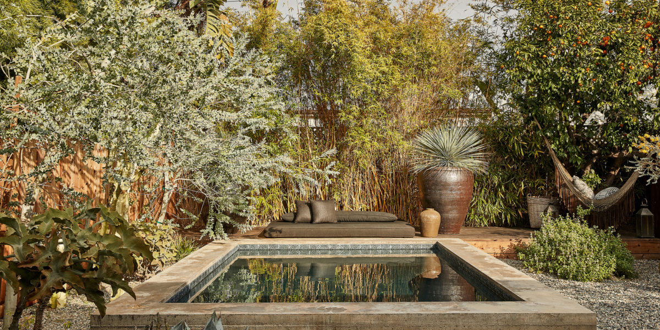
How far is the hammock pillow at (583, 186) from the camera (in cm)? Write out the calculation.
Edge pixels: (572, 177), (594, 197)
Actual size ~ 37.8 cm
Size in pixels = sqrt((594 - 572)**2 + (197 - 177)**2) = 30 px
Focal length ~ 460 px
Depth = focal length * actual size / size in pixels = 460 * 37.8 / 30 = 579.6 cm
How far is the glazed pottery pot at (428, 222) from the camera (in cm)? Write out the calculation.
Edge pixels: (430, 208), (430, 237)
Actual size ~ 38.0 cm
Size in pixels = 237 - 208 = 29 px
Depth = focal length * actual size / size in pixels = 460 * 38.0 / 29 = 602.8 cm
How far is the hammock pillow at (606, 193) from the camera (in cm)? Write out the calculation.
Edge pixels: (593, 198), (617, 187)
Actual size ~ 34.5 cm
Size in pixels = sqrt((617 - 593)**2 + (198 - 187)**2) = 26 px
Depth = focal length * actual size / size in pixels = 460 * 34.5 / 26 = 610.4 cm
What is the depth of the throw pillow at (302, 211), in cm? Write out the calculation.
Edge pixels: (302, 200), (302, 223)
Actual size ~ 30.3 cm
Size in pixels = 223 - 200 = 23 px
Depth = focal length * actual size / size in pixels = 460 * 30.3 / 23 = 606.0 cm
